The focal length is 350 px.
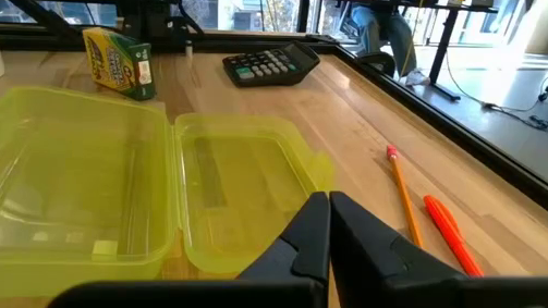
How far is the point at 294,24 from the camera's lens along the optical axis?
3.285 metres

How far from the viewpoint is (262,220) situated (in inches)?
12.23

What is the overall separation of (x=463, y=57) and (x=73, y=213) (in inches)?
180.99

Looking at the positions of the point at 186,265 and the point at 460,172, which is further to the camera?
the point at 460,172

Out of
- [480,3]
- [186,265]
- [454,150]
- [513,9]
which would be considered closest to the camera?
[186,265]

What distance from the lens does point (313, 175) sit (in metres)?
0.373

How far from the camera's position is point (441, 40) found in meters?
2.920

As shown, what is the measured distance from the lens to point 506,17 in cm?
384.6

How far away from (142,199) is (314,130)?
0.233 m

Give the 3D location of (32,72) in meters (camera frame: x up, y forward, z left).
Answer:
(0.121, 0.540, 0.356)

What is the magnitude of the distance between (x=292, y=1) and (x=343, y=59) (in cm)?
273.1

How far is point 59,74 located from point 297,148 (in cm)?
38.5

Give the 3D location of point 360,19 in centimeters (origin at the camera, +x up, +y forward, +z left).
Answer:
(115.6, 295.9, -73.8)

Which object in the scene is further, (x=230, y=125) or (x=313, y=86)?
(x=313, y=86)

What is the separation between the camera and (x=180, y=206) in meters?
0.306

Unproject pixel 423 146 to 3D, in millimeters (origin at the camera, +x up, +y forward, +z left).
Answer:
(10, 451, -196)

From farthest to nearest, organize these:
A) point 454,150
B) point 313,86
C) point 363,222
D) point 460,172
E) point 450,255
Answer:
1. point 313,86
2. point 454,150
3. point 460,172
4. point 450,255
5. point 363,222

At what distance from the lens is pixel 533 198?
37.2cm

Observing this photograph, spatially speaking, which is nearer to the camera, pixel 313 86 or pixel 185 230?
pixel 185 230

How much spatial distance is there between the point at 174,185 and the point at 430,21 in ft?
12.827

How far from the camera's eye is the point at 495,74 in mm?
3738

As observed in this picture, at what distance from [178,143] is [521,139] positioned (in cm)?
286.3

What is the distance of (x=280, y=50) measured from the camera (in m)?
0.647
